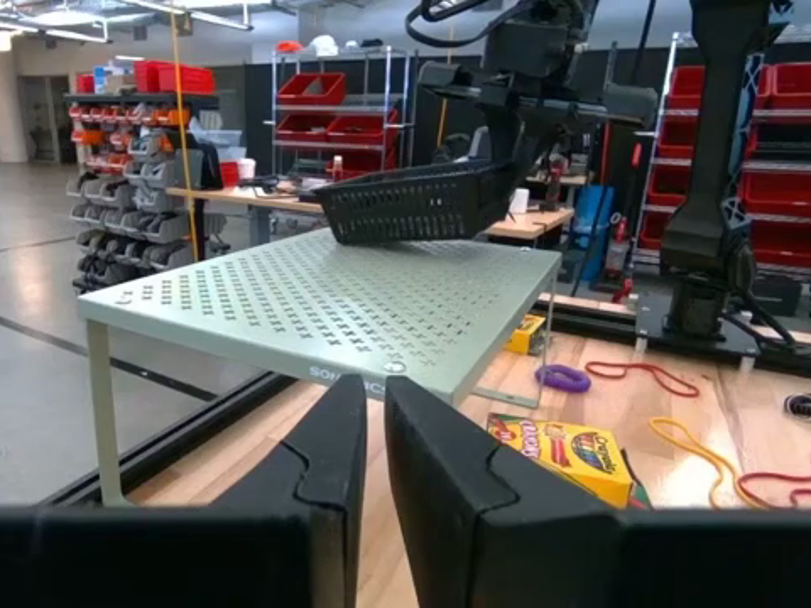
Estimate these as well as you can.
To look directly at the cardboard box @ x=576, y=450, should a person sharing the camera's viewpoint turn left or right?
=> right
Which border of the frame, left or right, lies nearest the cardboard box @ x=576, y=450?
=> right
